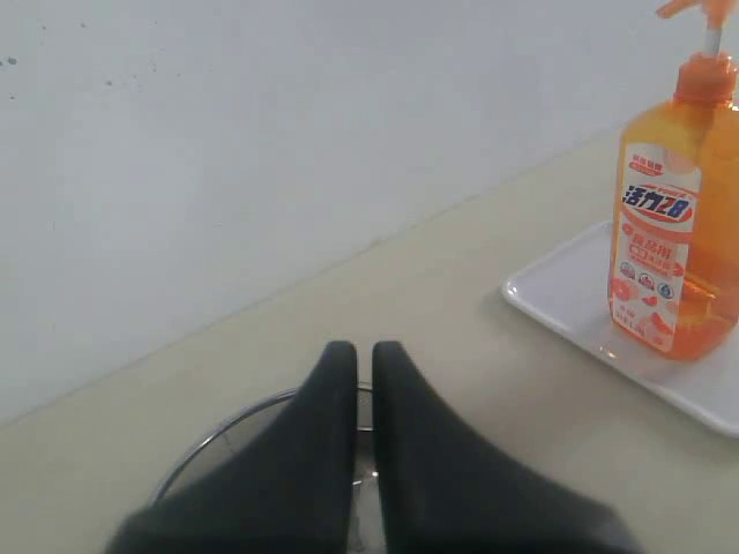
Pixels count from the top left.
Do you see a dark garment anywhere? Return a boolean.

False

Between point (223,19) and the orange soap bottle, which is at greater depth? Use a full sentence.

Between point (223,19) and the orange soap bottle, the greater distance from the camera belongs to point (223,19).

